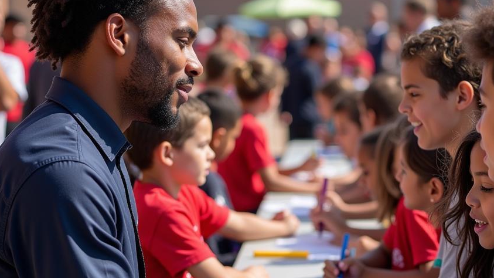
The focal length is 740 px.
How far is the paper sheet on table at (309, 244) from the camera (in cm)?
380.9
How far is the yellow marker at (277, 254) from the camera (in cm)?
354.5
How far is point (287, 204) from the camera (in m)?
4.867
